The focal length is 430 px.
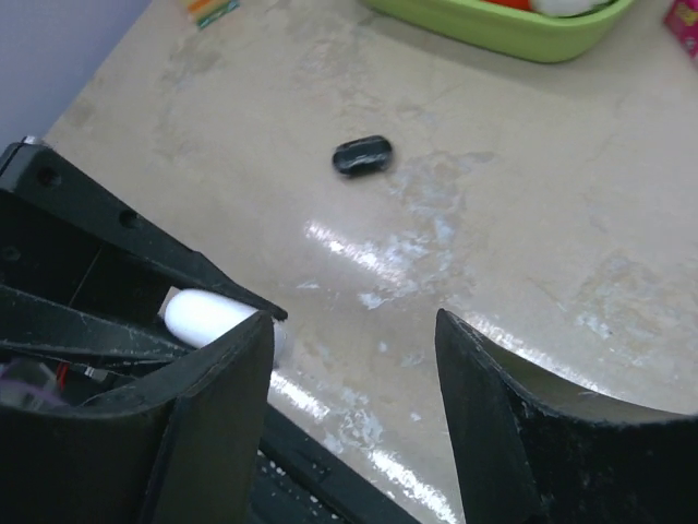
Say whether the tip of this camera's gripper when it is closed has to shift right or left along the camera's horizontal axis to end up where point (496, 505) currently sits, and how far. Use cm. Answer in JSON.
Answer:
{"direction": "right", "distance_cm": 2.9}

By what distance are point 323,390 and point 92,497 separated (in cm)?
37.4

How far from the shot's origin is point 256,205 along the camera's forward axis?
1.619 feet

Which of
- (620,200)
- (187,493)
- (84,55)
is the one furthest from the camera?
(84,55)

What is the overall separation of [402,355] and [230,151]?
0.323 meters

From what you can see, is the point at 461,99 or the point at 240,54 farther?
the point at 240,54

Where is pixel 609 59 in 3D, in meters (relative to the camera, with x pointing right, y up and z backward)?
(0.264, 0.219, -0.444)

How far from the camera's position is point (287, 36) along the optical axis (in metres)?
0.557

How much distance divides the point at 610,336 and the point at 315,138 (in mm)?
367

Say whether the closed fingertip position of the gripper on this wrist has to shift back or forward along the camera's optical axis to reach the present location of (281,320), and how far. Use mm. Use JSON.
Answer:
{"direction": "forward", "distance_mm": 50}

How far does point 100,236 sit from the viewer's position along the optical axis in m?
0.174

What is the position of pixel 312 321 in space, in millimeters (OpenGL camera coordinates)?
(-46, -54, -439)

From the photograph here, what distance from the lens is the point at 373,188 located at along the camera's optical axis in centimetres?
46.5

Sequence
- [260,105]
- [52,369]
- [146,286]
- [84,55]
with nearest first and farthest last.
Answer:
[146,286]
[52,369]
[260,105]
[84,55]

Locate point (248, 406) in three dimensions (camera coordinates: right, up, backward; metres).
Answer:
(-0.028, -0.036, -0.111)

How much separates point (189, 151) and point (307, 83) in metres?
0.171

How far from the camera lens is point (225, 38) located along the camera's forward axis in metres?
0.583

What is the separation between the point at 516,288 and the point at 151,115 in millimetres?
514

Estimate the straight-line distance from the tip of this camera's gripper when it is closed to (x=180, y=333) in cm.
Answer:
7.7

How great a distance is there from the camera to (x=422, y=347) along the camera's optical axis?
0.406m

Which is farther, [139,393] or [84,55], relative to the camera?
[84,55]

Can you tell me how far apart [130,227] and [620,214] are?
0.407m

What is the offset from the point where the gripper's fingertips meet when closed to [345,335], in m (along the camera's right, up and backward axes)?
(-0.011, -0.049, -0.277)

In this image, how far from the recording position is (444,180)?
448 mm

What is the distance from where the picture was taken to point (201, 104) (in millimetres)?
558

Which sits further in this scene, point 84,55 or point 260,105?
point 84,55

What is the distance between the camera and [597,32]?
0.397 m
